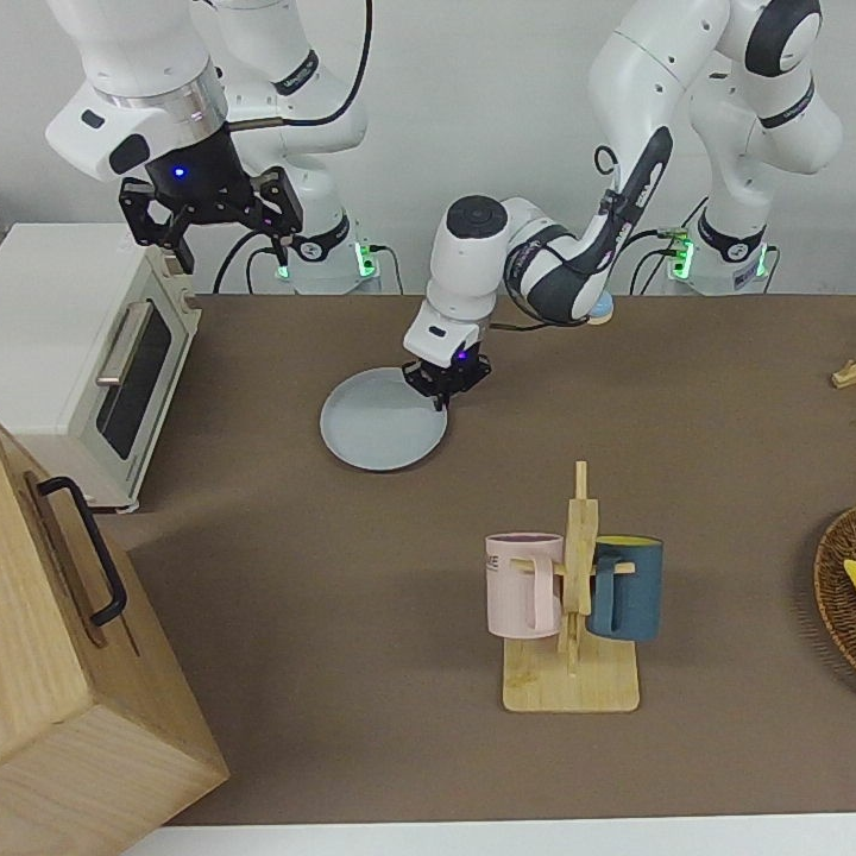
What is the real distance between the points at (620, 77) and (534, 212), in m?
0.179
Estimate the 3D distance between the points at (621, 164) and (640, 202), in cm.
5.1
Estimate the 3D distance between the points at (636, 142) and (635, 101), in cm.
4.3
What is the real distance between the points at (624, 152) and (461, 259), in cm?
22.3
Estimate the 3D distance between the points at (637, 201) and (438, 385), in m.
0.379
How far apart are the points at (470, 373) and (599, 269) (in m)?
0.281
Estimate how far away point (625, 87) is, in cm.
81.6
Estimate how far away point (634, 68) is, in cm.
80.9
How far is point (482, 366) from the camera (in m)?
1.054
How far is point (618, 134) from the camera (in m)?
0.831
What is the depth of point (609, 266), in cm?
89.0
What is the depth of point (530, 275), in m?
0.878
